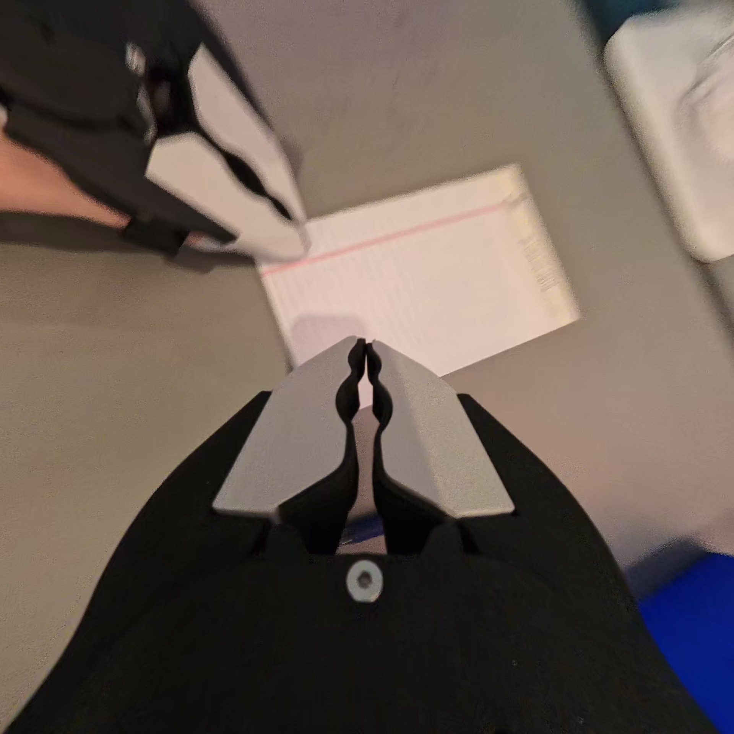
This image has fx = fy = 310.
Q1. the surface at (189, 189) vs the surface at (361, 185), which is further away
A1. the surface at (361, 185)

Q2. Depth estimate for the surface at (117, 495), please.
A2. 17 centimeters

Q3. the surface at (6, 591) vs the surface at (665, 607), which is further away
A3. the surface at (665, 607)

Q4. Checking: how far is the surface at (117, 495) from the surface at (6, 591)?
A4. 6 centimeters

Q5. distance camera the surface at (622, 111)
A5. 27 centimeters

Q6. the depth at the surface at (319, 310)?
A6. 20 centimeters

